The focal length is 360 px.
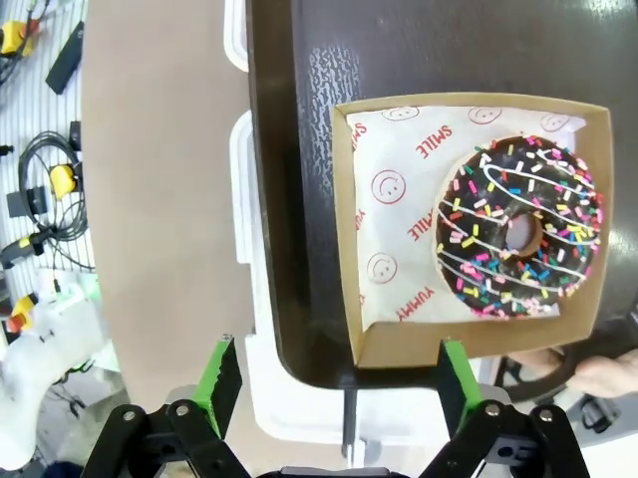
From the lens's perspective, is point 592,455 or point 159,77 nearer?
point 159,77

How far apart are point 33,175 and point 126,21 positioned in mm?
462

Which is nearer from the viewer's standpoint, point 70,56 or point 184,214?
point 184,214

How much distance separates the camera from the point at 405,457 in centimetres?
51.7

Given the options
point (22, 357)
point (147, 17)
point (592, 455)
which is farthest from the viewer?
point (592, 455)

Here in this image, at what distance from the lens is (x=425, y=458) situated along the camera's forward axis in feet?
1.69

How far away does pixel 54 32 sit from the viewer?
20.31 inches

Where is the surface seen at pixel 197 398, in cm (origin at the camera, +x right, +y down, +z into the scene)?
(-4.0, 5.0, 10.8)

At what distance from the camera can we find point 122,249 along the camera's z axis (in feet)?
1.53

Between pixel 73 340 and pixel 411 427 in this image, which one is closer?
pixel 411 427

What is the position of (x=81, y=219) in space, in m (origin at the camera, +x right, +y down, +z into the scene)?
(-0.480, -0.056, 0.616)

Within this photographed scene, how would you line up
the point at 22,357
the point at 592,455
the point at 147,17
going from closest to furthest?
1. the point at 147,17
2. the point at 22,357
3. the point at 592,455

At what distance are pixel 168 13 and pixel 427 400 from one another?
2.072ft

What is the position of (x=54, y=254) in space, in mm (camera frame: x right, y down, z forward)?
(-592, 16, 653)

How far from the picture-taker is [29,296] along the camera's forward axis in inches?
27.24

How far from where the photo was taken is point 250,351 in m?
0.46

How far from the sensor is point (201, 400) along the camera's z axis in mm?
107

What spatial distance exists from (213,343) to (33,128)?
0.63 m

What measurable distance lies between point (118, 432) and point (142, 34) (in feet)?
1.57

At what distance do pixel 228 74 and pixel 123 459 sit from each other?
0.41 metres

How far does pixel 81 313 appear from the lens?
622 mm

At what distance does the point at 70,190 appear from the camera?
0.58 meters

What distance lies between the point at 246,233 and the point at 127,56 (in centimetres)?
29.8
